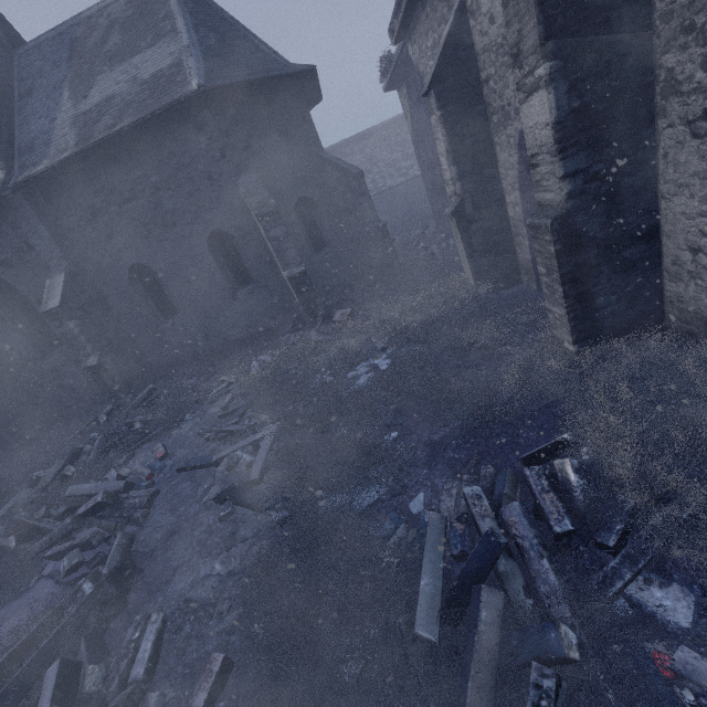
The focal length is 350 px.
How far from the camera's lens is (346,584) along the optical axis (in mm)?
3459

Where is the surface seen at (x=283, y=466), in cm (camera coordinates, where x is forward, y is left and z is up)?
(592, 117, -190)

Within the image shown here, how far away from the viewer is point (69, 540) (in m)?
6.25

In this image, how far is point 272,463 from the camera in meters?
5.62

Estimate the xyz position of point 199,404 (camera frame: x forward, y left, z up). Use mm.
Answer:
(9766, 4257, -1419)

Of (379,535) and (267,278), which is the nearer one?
(379,535)

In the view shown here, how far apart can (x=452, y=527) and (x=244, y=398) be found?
6.86 m

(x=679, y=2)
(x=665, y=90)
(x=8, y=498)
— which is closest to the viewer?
(x=679, y=2)

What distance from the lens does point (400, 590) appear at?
3217mm

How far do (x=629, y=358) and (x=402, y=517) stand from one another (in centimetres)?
357

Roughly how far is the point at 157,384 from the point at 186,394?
2.43m

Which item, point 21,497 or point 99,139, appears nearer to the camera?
point 21,497

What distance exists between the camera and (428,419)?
17.6 feet

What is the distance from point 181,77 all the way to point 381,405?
34.2 feet

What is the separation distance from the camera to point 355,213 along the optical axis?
40.6 ft

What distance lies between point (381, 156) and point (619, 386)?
126 feet

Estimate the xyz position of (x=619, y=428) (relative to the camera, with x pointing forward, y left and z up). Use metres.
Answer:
(3.61, -2.71, -0.76)

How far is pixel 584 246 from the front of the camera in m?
4.38

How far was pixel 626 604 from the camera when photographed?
2678mm

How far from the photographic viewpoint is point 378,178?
117 ft

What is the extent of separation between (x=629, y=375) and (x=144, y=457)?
9.38 metres

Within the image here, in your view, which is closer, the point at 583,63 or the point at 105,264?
the point at 583,63

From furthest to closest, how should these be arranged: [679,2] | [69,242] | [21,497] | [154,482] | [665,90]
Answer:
[69,242] → [21,497] → [154,482] → [665,90] → [679,2]
